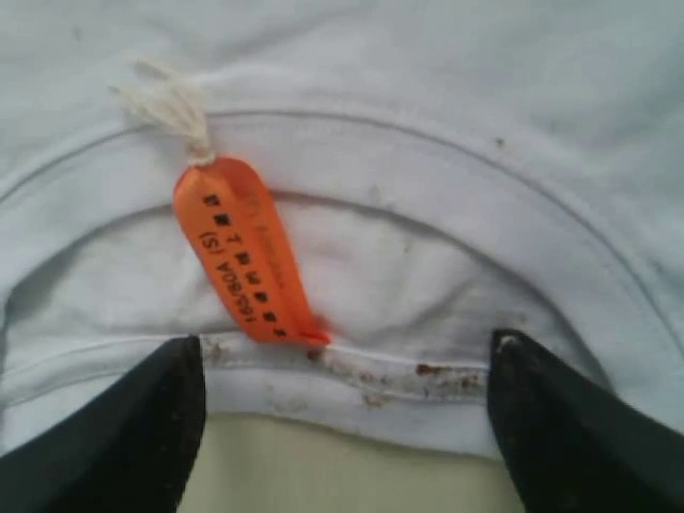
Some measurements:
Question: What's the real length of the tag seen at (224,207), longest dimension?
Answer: 4.4 centimetres

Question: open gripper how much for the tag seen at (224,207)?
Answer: 1.9 centimetres

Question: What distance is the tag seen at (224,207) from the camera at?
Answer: 11.1 centimetres

